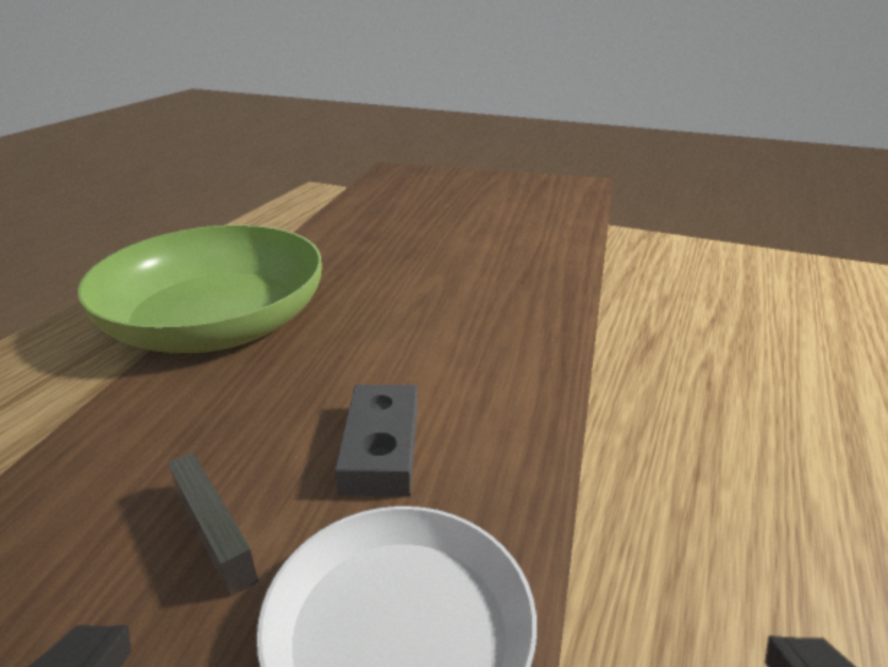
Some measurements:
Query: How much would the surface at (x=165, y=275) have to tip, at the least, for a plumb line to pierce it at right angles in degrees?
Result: 40
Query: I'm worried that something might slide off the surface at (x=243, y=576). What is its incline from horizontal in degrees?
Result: 90
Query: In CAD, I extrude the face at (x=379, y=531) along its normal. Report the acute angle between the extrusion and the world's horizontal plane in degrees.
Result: 40
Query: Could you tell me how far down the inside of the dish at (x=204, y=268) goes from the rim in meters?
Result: 0.030
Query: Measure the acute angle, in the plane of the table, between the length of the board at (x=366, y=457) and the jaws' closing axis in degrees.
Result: 89
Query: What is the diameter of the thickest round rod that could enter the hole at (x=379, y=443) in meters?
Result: 0.016
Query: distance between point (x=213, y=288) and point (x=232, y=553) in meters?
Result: 0.256
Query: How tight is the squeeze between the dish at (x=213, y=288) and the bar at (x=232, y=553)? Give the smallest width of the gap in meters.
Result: 0.090
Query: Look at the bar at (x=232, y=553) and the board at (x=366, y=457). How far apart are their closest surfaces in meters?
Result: 0.046
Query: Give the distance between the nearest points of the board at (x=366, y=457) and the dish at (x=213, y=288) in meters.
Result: 0.075
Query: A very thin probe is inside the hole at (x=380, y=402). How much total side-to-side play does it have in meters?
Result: 0.012
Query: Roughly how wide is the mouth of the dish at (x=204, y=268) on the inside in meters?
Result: 0.145
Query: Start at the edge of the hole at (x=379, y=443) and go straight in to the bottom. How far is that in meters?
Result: 0.009
